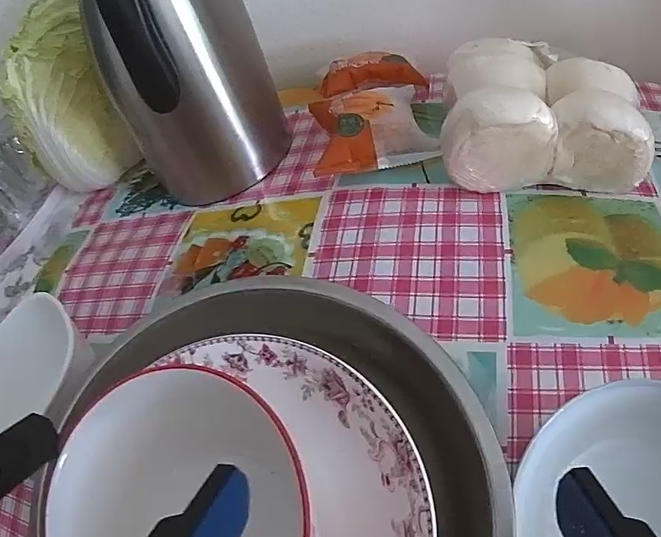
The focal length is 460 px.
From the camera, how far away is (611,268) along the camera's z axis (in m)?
0.249

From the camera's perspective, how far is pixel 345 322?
21.0 cm

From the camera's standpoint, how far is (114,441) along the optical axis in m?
0.168

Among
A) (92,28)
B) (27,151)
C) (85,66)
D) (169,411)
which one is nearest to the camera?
(169,411)

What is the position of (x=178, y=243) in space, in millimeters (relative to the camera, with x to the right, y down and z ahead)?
(-124, -23, 364)

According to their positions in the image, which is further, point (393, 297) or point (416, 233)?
point (416, 233)

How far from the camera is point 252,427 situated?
16.2 cm

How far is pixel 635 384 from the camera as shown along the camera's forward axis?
6.16 inches

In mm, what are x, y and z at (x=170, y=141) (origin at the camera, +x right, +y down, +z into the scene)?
(-129, -103, 344)

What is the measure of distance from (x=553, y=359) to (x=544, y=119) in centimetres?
14.8

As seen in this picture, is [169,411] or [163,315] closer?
[169,411]

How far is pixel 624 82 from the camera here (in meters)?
0.266

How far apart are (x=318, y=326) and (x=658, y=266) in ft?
0.707

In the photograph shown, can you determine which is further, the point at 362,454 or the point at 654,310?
the point at 654,310

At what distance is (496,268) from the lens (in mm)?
270

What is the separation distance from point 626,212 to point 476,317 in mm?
140

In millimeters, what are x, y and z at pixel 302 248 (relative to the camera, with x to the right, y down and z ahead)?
(-20, -14, 320)

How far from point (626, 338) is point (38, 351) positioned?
0.402m

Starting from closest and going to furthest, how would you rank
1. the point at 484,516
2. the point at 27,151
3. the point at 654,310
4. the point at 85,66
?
the point at 484,516 < the point at 654,310 < the point at 85,66 < the point at 27,151

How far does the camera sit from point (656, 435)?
154mm

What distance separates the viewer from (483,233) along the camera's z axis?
0.287m

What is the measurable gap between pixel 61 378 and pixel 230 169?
0.209 meters

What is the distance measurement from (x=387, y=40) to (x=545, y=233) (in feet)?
0.949
